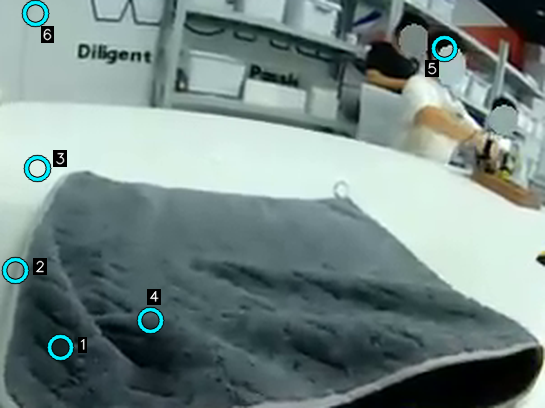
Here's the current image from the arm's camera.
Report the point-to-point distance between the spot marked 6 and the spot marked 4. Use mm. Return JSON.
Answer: {"result_mm": 2731}
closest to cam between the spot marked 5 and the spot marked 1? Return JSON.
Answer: {"result": "spot marked 1"}
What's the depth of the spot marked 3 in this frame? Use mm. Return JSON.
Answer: {"result_mm": 413}
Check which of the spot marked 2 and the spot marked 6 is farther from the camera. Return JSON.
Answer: {"result": "spot marked 6"}
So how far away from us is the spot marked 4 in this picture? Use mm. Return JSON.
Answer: {"result_mm": 173}
